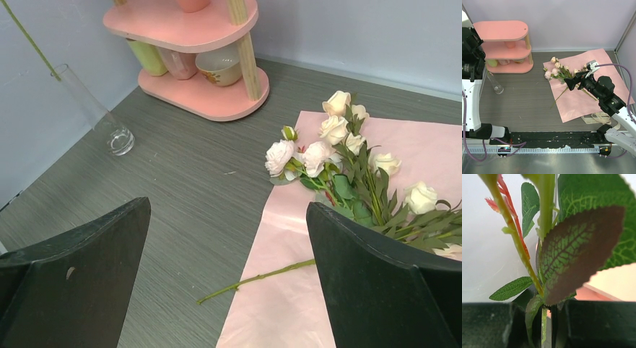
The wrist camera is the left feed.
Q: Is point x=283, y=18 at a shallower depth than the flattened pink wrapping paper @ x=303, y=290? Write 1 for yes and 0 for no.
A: 0
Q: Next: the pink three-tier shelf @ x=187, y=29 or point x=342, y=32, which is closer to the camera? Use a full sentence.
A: Comparing the pink three-tier shelf @ x=187, y=29 with point x=342, y=32, the nearer to the camera is the pink three-tier shelf @ x=187, y=29.
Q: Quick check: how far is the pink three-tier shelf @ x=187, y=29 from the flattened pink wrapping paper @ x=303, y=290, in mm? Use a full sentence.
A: The pink three-tier shelf @ x=187, y=29 and the flattened pink wrapping paper @ x=303, y=290 are 469 mm apart.
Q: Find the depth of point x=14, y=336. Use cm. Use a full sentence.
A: The estimated depth of point x=14, y=336 from the camera is 6.3 cm.
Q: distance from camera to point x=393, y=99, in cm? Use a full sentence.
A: Looking through the camera, point x=393, y=99 is about 54.6 cm away.
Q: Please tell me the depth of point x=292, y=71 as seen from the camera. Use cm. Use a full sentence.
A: Point x=292, y=71 sits 66.9 cm from the camera.
